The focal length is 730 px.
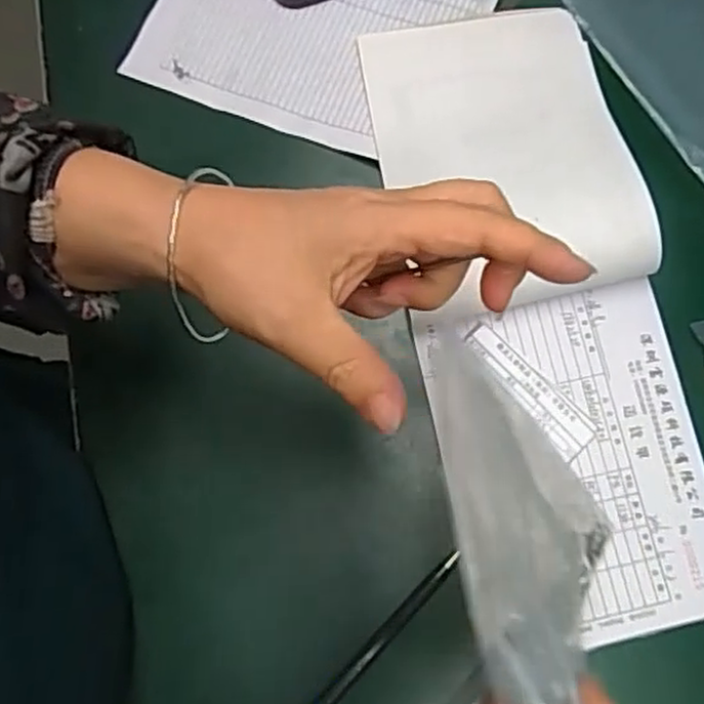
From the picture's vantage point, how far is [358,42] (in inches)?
18.65

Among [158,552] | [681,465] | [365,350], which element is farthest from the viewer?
[158,552]

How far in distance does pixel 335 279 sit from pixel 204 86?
0.970 ft

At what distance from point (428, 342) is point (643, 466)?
5.54 inches

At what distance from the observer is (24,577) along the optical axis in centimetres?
28.2

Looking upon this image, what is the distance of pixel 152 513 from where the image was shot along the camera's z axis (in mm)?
442

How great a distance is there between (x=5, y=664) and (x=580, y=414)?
0.296 meters

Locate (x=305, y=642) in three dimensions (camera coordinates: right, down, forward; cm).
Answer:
(-2.4, 16.6, 42.4)

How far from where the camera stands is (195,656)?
1.372ft

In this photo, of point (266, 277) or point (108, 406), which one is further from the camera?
point (108, 406)

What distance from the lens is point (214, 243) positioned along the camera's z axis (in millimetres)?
241

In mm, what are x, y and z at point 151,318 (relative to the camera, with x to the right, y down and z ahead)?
(-113, -19, 435)

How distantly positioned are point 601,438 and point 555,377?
0.043 m

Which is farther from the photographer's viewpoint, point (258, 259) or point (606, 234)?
point (606, 234)

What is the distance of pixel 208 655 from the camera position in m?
0.419

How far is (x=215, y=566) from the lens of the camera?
43.9 cm

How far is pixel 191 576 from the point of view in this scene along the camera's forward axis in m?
0.435

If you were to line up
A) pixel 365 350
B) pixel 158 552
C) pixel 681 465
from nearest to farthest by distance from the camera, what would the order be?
pixel 365 350 → pixel 681 465 → pixel 158 552

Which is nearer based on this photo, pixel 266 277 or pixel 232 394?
pixel 266 277

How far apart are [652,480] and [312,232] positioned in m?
0.264

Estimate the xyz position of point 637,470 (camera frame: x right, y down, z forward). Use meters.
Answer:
(0.162, 0.067, 0.396)

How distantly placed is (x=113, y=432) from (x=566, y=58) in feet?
1.174

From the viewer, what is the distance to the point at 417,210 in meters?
0.234
